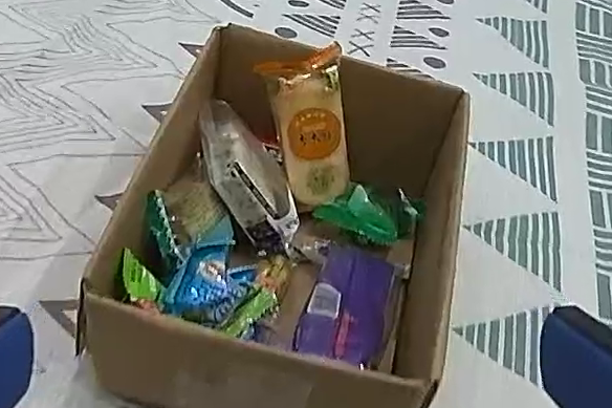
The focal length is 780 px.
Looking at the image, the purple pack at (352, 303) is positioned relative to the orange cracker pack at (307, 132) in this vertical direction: down.
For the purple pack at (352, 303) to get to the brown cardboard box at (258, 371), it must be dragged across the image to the left.
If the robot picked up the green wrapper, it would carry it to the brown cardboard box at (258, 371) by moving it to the left in the frame.
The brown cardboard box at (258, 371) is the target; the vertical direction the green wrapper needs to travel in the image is down.
